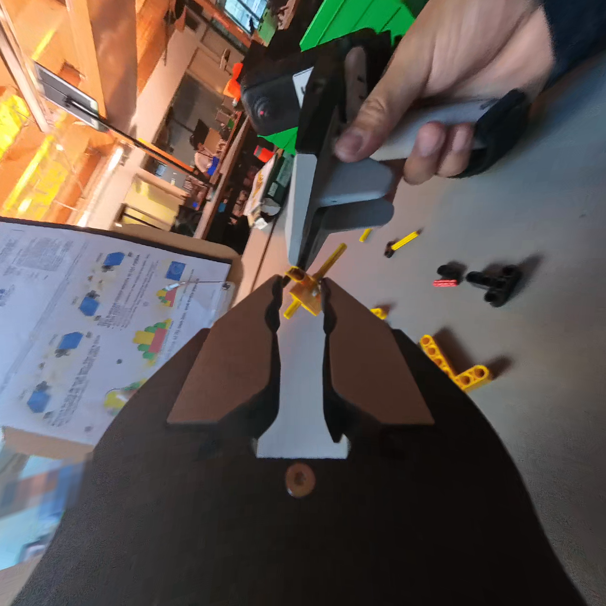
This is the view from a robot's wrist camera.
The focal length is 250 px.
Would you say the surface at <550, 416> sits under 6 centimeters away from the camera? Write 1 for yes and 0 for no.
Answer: 0
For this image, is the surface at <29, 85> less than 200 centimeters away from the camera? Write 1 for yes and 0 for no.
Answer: 0
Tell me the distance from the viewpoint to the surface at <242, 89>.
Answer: Looks like 20.8 centimeters.
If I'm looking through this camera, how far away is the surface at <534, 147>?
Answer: Approximately 15.9 centimeters.
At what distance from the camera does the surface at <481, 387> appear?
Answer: It's about 13.8 centimeters away.
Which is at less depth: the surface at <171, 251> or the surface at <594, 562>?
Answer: The surface at <594, 562>, by the look of it.
